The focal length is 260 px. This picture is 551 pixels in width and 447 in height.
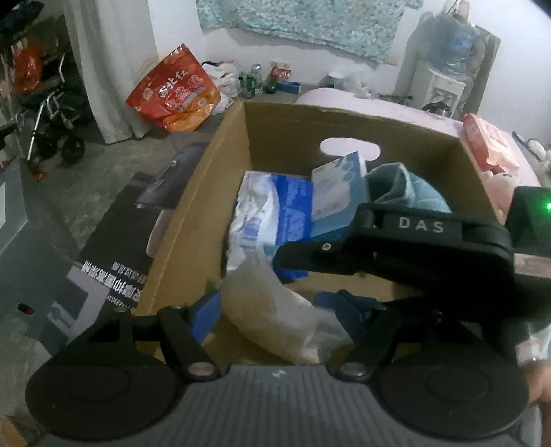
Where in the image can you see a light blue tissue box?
(339, 186)

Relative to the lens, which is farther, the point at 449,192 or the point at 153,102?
the point at 153,102

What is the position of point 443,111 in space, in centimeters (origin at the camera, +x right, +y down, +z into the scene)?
(92.0, -66.6, 113.1)

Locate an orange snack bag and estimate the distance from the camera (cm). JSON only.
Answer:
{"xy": [176, 89], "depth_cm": 102.2}

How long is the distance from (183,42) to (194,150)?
107.4 centimetres

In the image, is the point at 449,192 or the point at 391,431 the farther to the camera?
the point at 449,192

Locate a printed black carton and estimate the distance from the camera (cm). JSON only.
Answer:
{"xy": [114, 254], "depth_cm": 33.3}

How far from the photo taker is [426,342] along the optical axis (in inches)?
2.68

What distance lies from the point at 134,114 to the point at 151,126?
0.396 ft

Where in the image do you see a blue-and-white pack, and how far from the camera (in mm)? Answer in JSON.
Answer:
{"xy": [272, 210], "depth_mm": 257}

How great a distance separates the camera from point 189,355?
0.06 m

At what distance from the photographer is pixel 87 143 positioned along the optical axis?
1157 mm

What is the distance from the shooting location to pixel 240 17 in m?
1.10

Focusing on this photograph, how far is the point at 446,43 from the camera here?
920 mm

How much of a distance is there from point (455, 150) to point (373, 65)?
145.7 centimetres

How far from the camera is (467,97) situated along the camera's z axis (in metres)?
1.16

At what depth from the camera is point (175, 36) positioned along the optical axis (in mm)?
939

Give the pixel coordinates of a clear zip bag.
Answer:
(276,309)

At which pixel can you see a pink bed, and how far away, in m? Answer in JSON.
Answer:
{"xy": [379, 107], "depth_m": 0.519}

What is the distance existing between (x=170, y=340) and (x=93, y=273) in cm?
34.7

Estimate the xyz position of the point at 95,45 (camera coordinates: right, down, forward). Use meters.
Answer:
(-0.808, -0.810, 0.688)

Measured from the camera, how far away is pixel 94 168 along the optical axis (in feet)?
3.40

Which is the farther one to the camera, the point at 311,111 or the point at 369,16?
the point at 369,16
